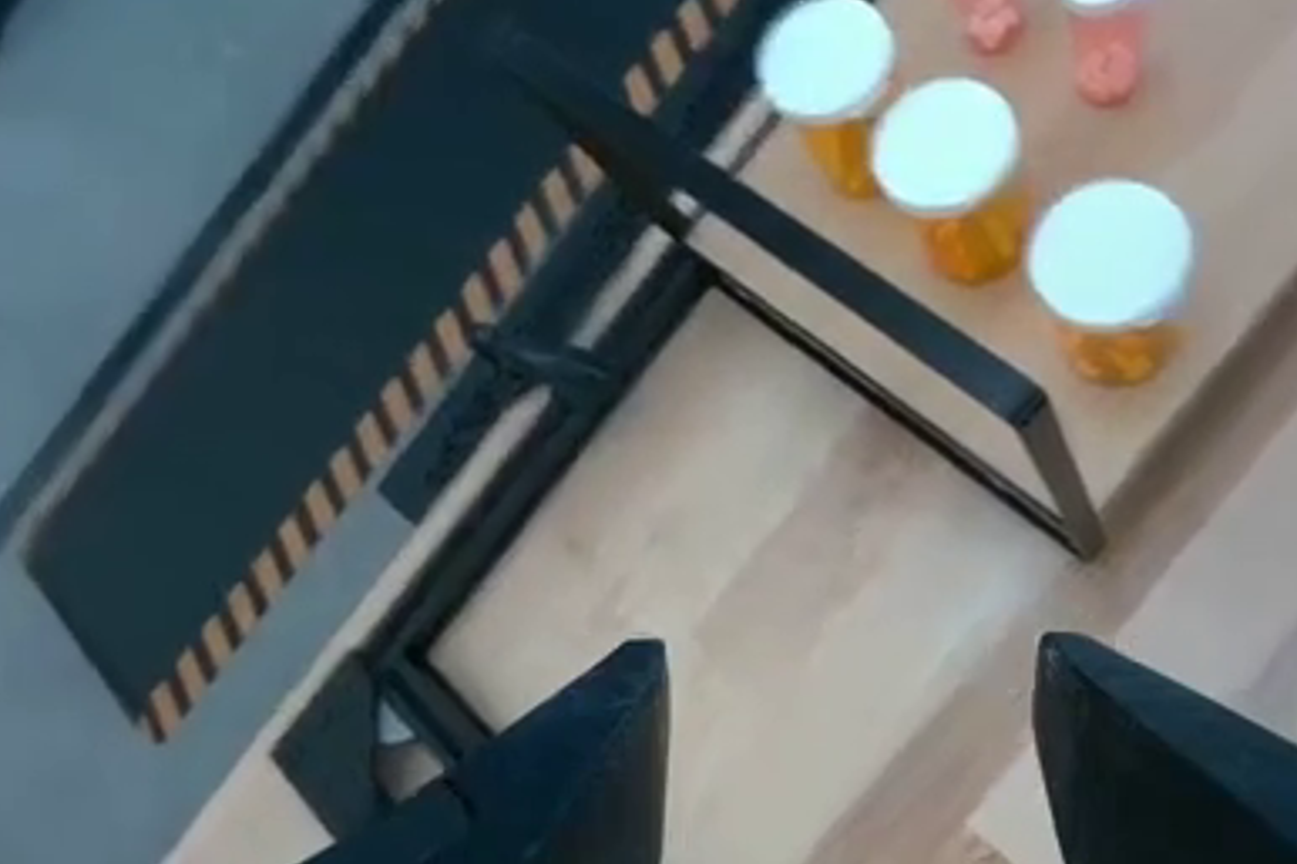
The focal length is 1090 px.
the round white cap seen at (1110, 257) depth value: 31.2 cm
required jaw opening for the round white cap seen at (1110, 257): 4.4 cm
